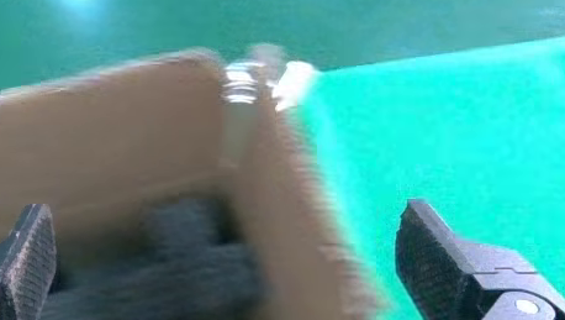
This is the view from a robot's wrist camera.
**Question:** Looking at this photo, what's the depth of the spot at pixel (149, 214)? No need to be exact. Reply in plain English.
**Answer:** 14 inches or so.

**Question:** How far from the camera would you say the spot at pixel (68, 310) is? No need to be exact. Reply in plain English.
**Answer:** Somewhere near 13 inches.

**Question:** Taking depth into account, what's the distance between the spot at pixel (68, 310) and the spot at pixel (383, 83)? No need to be exact. Reply in plain English.
**Answer:** Straight line: 13 inches.

**Question:** Camera distance of the spot at pixel (438, 148)? No need to be exact. Reply in plain English.
**Answer:** It's 19 inches away.

**Question:** Is the spot at pixel (469, 127) at less than 30 inches from the camera?
**Answer:** yes

